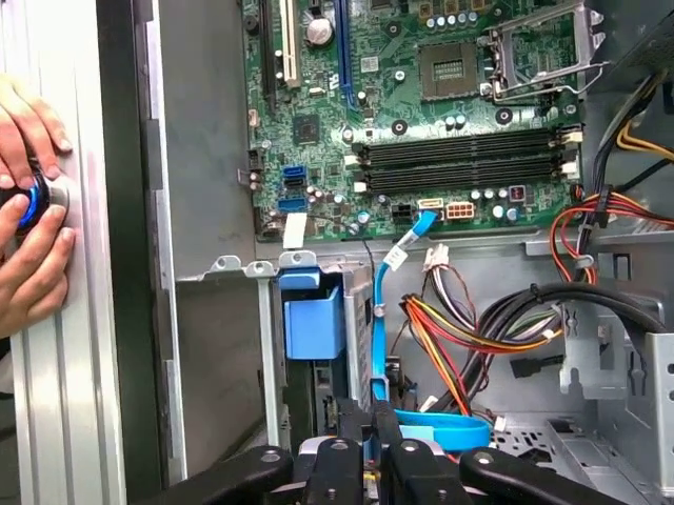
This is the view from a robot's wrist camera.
The depth of the table seen at <75, 399> minus the depth of the spot at pixel <343, 136> comes out to 77 mm.
The distance of the spot at pixel <343, 136> from the table seen at <75, 399> is about 350 mm.
From the lens, the spot at pixel <166, 130> is about 232 mm away.
From the viewpoint of this photo, the spot at pixel <55, 291> is 380 mm away.
Between the spot at pixel <25, 370> and the spot at pixel <653, 300>, the one lying at greater depth is the spot at pixel <25, 370>.
Judging by eye, the spot at pixel <368, 94> is 314 mm from the camera.
Straight-line distance, the spot at pixel <653, 300> to the spot at pixel <333, 62>: 261 mm.
The spot at pixel <333, 62> sits 319 mm from the camera.
